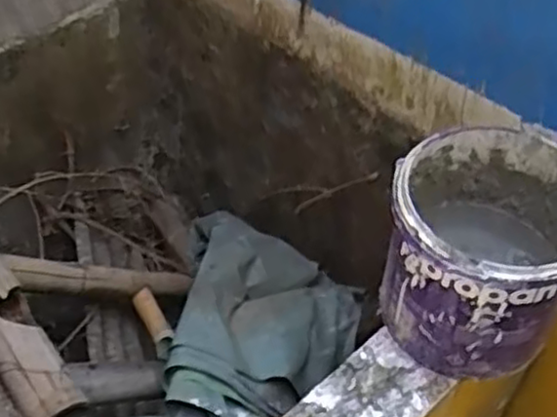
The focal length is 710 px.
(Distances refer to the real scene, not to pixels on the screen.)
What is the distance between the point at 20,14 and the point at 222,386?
65.5cm

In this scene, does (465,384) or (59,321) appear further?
(59,321)

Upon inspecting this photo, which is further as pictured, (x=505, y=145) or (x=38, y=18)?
(x=38, y=18)

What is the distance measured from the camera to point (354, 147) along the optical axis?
112.4 cm

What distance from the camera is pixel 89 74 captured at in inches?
49.26

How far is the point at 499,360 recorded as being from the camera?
27.61 inches

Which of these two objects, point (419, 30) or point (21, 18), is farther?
point (21, 18)

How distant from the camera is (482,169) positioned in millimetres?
755

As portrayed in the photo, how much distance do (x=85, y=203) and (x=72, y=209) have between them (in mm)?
45

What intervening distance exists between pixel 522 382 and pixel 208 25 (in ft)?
2.630

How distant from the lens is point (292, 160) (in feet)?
4.185

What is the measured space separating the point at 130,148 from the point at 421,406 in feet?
3.065

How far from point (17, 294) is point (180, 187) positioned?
710 millimetres

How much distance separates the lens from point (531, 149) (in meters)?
0.711

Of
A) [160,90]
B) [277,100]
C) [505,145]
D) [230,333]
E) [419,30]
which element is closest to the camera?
[505,145]

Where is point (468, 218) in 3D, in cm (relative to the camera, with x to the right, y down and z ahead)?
(20.9, 1.1, 79.2)

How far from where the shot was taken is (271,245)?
1260 mm

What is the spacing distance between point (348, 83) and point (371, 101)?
46mm

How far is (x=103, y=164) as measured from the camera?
1.459 meters

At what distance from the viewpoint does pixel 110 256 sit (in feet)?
4.811

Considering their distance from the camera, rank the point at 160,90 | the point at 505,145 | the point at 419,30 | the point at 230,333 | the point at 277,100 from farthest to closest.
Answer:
the point at 160,90
the point at 277,100
the point at 230,333
the point at 419,30
the point at 505,145

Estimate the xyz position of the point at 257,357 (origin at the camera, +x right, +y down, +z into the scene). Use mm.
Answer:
(-32, 219, 1047)

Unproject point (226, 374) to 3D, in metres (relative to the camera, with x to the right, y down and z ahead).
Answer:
(-0.072, 0.230, 0.982)
